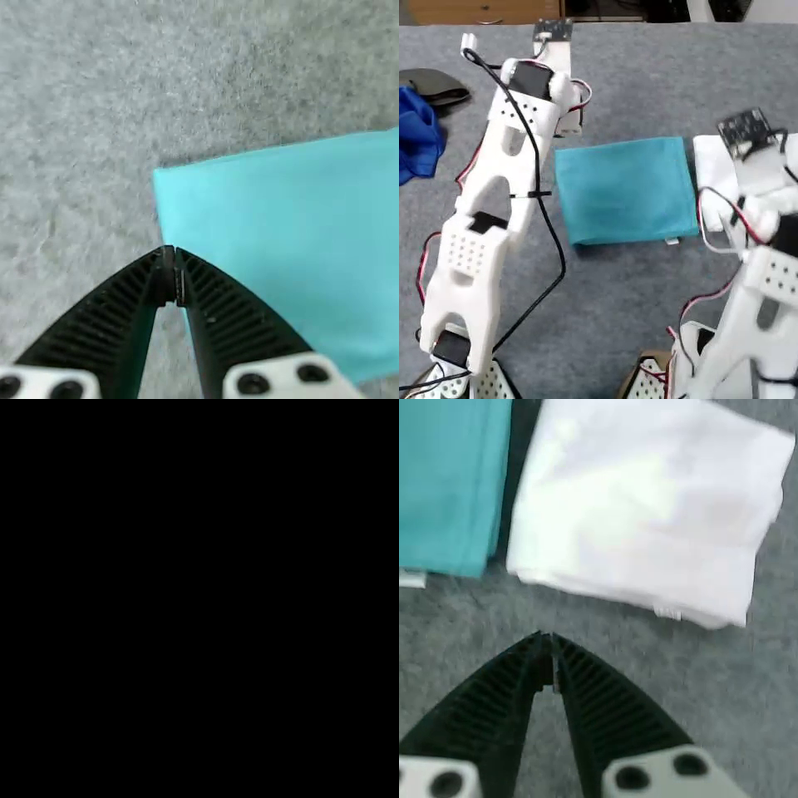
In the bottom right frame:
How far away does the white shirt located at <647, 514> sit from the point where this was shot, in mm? I'd say 233 millimeters.
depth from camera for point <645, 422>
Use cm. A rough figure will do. Roughly 23 centimeters from the viewpoint.
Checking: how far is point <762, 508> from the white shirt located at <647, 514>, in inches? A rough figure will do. Around 3 inches, point to point.
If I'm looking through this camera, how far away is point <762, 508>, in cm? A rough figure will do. About 26 centimeters.
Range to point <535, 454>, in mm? Depth: 214 millimeters.
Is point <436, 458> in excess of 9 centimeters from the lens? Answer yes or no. Yes.
